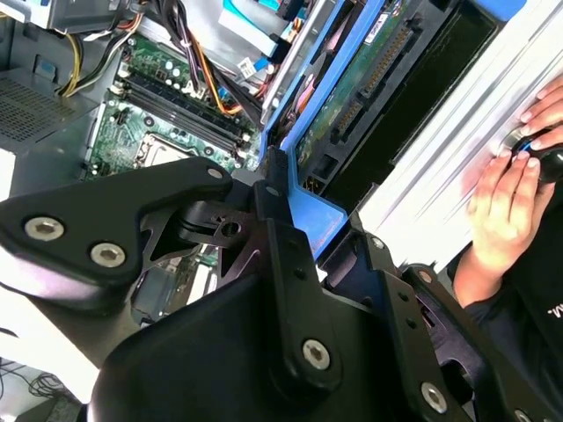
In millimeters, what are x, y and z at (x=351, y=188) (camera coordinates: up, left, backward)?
(8, -27, -135)

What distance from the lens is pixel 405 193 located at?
47.2 centimetres

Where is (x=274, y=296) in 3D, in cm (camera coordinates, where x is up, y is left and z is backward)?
(-1.8, 0.1, -7.3)

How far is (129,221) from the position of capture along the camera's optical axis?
0.076 metres

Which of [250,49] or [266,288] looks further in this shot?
[250,49]

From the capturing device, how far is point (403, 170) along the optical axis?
17.85 inches

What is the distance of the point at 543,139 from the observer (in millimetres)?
388

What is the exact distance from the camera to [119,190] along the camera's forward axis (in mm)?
83

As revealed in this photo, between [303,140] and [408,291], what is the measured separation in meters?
0.080

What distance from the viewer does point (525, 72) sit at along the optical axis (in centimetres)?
39.3

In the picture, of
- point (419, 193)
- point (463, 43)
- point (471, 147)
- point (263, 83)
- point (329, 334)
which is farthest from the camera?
point (419, 193)

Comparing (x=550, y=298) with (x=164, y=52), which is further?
(x=550, y=298)

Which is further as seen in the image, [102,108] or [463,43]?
[102,108]

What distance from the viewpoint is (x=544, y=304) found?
538 millimetres

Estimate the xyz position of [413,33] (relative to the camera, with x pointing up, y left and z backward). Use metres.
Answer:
(0.056, -0.043, -0.110)

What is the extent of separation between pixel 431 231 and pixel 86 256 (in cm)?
50.9

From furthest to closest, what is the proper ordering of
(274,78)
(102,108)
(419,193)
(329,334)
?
(419,193) > (102,108) > (274,78) > (329,334)

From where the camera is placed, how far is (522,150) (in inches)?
15.93

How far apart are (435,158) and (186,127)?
1.018 feet

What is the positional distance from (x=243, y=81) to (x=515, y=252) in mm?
411

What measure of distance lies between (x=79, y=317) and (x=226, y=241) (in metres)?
0.052

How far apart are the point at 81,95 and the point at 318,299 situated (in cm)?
42.2

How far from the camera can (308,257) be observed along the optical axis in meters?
0.089
